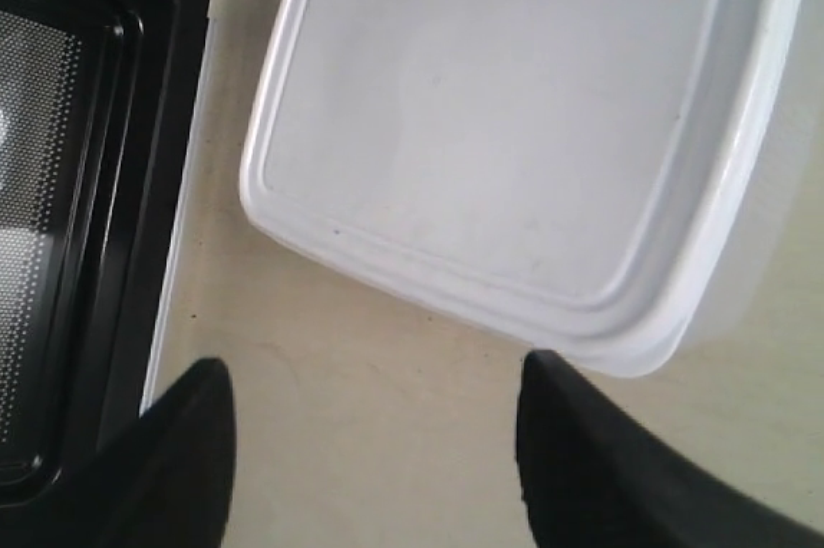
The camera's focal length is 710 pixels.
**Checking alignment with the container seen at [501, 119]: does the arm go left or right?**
Looks like right.

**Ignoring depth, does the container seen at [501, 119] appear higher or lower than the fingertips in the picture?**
In the picture, the container seen at [501, 119] appears higher than the fingertips.

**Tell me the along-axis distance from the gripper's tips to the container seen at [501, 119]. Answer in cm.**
Still 10.7cm.

